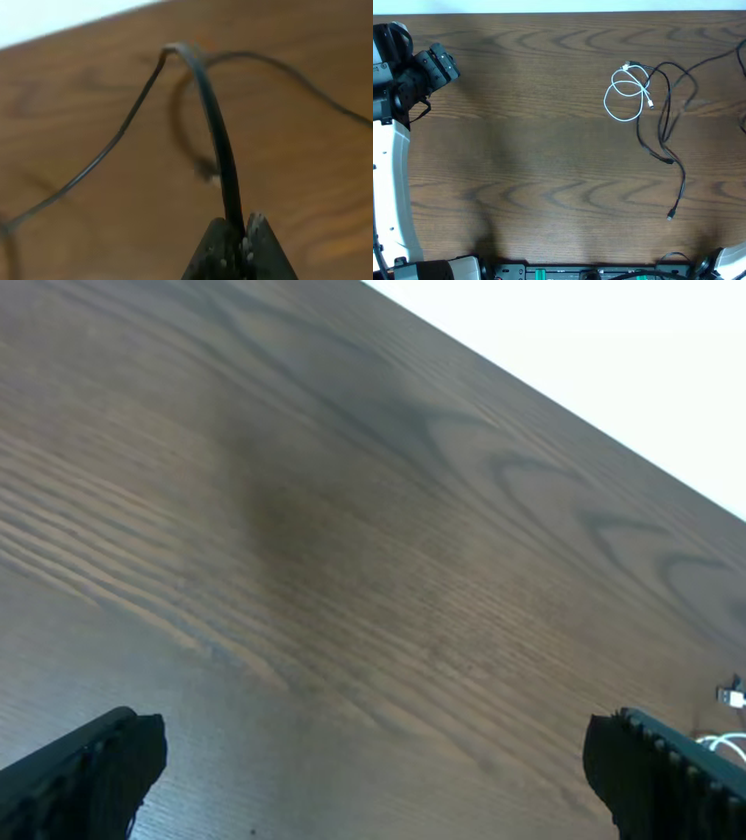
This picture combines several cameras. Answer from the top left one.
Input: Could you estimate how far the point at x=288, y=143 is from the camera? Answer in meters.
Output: 0.409 m
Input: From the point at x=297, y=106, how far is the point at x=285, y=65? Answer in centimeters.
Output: 5.3 cm
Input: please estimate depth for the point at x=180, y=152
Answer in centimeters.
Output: 43.0 cm
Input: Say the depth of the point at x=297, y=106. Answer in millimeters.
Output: 418 mm
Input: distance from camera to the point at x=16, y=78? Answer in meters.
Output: 0.499 m
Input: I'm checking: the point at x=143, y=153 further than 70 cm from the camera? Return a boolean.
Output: false
